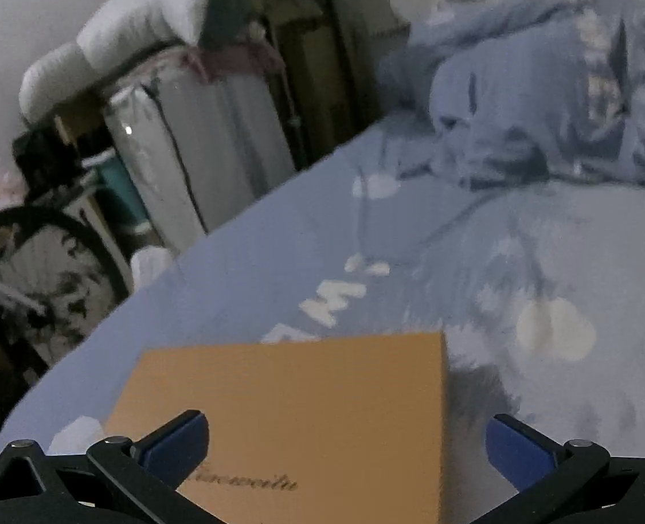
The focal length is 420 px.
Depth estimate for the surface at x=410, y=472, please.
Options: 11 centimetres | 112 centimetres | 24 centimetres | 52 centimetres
24 centimetres
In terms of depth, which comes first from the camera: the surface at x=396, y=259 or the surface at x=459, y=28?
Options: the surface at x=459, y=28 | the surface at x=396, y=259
the surface at x=396, y=259
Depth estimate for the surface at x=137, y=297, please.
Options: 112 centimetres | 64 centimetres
64 centimetres
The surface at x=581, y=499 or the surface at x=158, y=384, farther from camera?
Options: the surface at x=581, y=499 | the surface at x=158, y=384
the surface at x=158, y=384
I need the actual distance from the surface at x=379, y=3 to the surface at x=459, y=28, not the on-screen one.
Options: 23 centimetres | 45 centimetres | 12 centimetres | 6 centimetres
45 centimetres
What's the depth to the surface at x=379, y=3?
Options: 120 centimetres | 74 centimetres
120 centimetres
